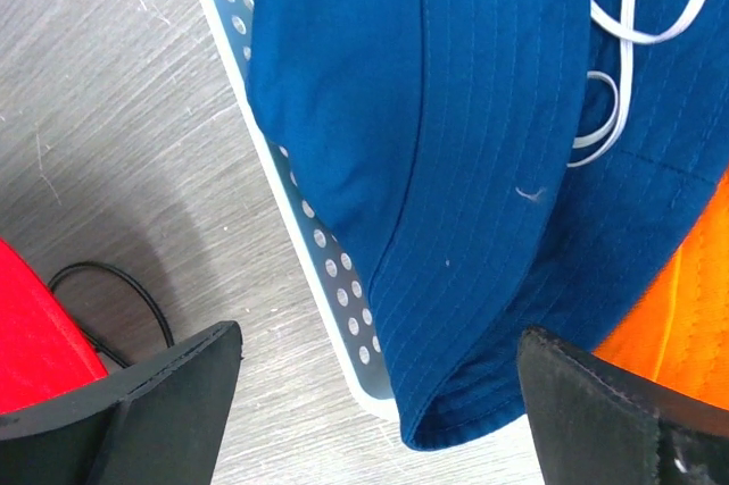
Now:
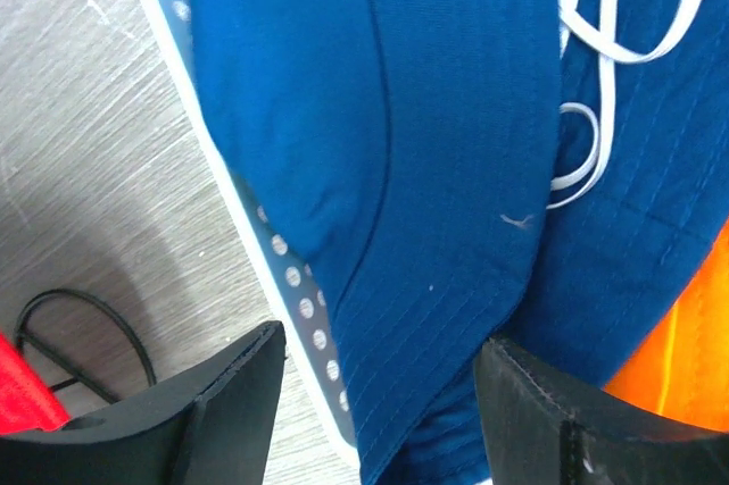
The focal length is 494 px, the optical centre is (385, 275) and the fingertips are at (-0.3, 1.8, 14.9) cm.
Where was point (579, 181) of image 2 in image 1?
[599, 140]
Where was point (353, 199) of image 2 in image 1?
[383, 177]
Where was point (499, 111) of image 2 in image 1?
[526, 99]
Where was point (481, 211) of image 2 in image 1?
[497, 187]
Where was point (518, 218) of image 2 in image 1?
[531, 192]
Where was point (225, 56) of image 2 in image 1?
[282, 34]
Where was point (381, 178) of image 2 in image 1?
[410, 159]
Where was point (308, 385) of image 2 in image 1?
[332, 339]
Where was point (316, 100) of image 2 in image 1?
[357, 82]
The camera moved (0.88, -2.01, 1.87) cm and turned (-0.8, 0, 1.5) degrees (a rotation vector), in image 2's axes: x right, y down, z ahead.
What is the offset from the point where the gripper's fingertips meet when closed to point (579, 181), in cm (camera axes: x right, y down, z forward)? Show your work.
Same point in image 1: (599, 140)
Lens distortion: small
Without the rotation = (599, 140) rotated by (0.8, 0, -1.5) degrees = (596, 127)
Parallax in y = 127 - 181 = -54 px
Pixels from centre = 127 - 275 = -148 px
Depth = (focal length * move down - pixels from centre * move ahead) / parallax = (494 * (-2.01) - (-148) * 1.87) / (-54) = (-992.94 - (-276.76)) / (-54) = -716.18 / (-54) = 13.3 cm
Right of the camera = (x - centre x) * depth / focal length = (579 - 385) * 13.3 / 494 = 5.2 cm
Down from the camera = (y - centre y) * depth / focal length = (181 - 275) * 13.3 / 494 = -2.5 cm
From the fingertips = (right, down, depth) - fingertips = (5.2, -2.5, 13.3) - (-0.3, 1.8, 14.9) = (5.5, -4.3, -1.6) cm
If I closed now, would that point be between the fingertips? no
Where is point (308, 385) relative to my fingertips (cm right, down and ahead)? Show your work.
Same point in image 1: (332, 339)
Lens distortion: small
Without the rotation = (332, 339) rotated by (0.8, 0, -1.5) degrees = (334, 333)
Parallax in y = 333 - 385 = -52 px
Pixels from centre = 333 - 275 = 58 px
Depth = (focal length * move down - pixels from centre * move ahead) / parallax = (494 * (-2.01) - 58 * 1.87) / (-52) = (-992.94 - 108.46) / (-52) = -1101.4 / (-52) = 21.2 cm
Right of the camera = (x - centre x) * depth / focal length = (308 - 385) * 21.2 / 494 = -3.3 cm
Down from the camera = (y - centre y) * depth / focal length = (385 - 275) * 21.2 / 494 = 4.7 cm
From the fingertips = (right, down, depth) - fingertips = (-3.3, 4.7, 21.2) - (-0.3, 1.8, 14.9) = (-3.0, 2.9, 6.3) cm
If I closed now, would that point be between the fingertips? no
